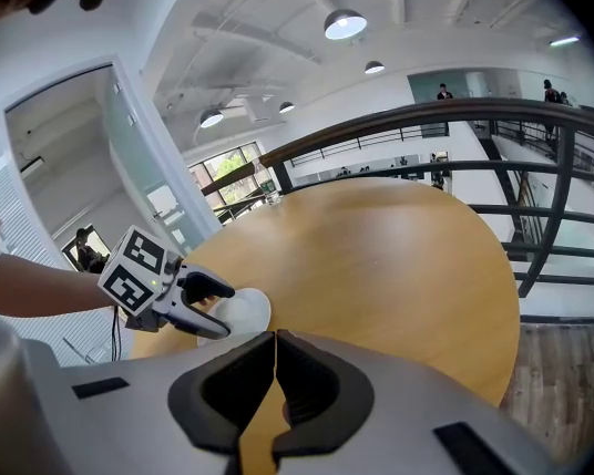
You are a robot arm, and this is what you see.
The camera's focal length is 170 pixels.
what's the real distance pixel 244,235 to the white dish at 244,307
Approximately 37.5 centimeters.

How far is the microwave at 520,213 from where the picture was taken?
I can't spot any microwave.

